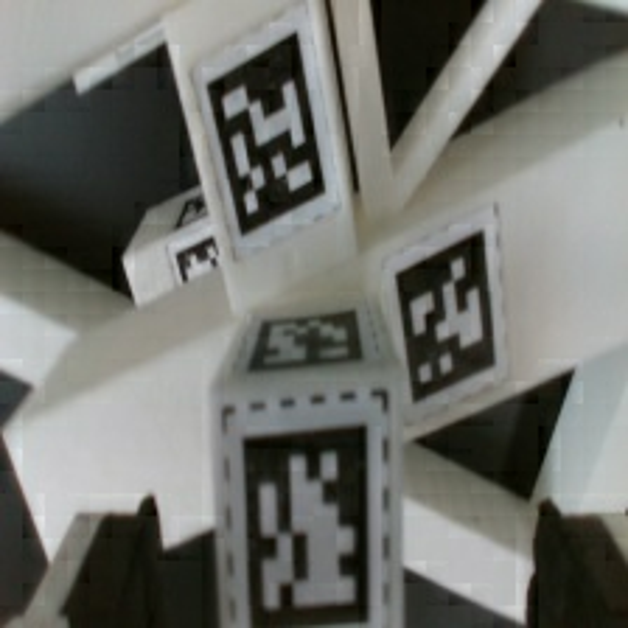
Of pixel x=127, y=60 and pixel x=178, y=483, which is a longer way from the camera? pixel x=127, y=60
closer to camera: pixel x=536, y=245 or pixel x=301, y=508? pixel x=301, y=508
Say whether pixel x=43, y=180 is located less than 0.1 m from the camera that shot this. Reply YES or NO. NO
